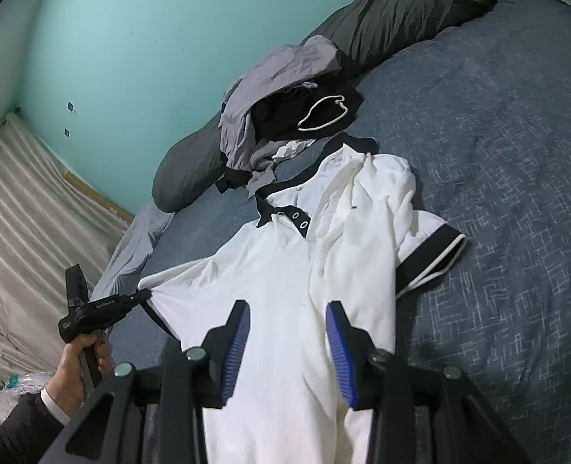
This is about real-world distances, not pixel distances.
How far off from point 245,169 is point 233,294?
15.43 inches

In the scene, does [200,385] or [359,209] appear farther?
[359,209]

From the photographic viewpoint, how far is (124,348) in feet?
2.067

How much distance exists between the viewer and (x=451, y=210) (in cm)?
20.0

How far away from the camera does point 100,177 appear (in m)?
1.596

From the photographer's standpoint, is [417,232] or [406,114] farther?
[406,114]

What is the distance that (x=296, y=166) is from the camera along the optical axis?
535 millimetres

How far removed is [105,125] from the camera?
1.249m

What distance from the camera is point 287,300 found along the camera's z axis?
0.869ft

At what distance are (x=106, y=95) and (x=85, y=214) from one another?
1034 mm

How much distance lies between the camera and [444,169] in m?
0.231

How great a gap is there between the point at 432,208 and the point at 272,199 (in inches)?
11.70

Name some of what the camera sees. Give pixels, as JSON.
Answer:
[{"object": "blue-grey bedspread", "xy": [511, 168]}]

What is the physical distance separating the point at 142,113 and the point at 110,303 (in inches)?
52.17

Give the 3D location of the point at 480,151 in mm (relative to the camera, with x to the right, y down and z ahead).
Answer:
(216, -92, 203)

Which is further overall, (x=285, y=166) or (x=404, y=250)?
(x=285, y=166)

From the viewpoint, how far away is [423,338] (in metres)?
0.153

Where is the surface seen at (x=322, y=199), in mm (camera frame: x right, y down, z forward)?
(47, -40, 309)
